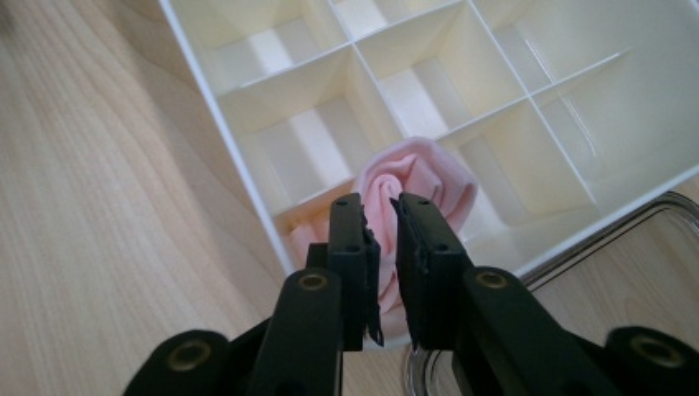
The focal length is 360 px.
Please verify whether the lens is less than 100mm from the spot at pixel (22, 215). -> no
What distance separates the spot at pixel (116, 202) from the camera, in mm? -> 188mm
At what distance from the camera does the spot at pixel (168, 223) appear, in mm? -> 188mm
How far does the camera sit from the spot at pixel (215, 132), in mm? -> 200mm
Does the spot at pixel (267, 155) appear deeper in the image than the spot at pixel (541, 332)? -> yes
Where along the depth axis is the spot at pixel (680, 28), counting from the camera, in mm? -> 156mm
